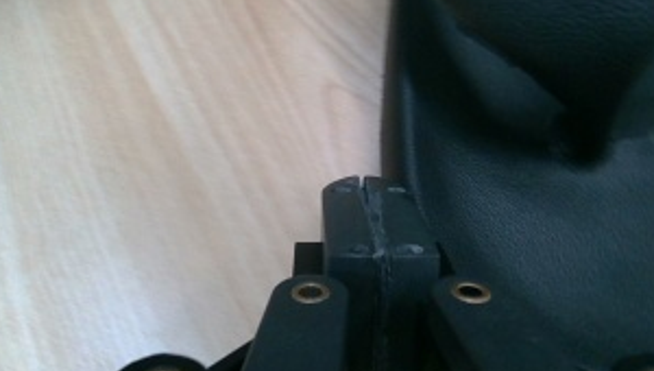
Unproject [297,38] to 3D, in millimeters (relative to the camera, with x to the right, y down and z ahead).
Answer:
(-9, -47, 150)

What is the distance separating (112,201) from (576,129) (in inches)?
4.82

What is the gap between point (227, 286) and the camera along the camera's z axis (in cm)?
12.2

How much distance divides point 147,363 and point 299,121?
89 millimetres

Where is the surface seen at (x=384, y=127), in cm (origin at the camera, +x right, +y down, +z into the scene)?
(1.5, -1.5, 12.3)

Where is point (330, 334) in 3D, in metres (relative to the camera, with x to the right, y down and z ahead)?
(0.000, 0.020, 0.063)

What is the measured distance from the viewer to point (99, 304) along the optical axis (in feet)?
0.414

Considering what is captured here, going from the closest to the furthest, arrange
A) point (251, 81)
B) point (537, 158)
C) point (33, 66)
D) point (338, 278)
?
point (338, 278) → point (537, 158) → point (251, 81) → point (33, 66)

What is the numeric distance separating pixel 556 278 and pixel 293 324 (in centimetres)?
5.4

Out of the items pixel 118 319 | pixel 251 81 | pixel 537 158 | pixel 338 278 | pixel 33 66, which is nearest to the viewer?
pixel 338 278

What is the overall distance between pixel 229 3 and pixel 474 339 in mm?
140

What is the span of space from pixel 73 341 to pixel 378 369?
3.44 inches

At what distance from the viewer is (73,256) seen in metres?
0.134

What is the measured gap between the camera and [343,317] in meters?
0.066

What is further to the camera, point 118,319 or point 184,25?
point 184,25

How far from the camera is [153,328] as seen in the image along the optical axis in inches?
4.76

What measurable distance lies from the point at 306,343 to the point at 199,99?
106 millimetres

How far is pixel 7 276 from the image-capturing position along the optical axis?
135mm

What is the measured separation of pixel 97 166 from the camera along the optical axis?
0.145m

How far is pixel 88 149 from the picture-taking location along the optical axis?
0.148 meters

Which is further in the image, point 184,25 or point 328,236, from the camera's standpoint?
point 184,25

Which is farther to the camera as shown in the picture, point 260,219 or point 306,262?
point 260,219

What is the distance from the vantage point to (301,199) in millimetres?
128
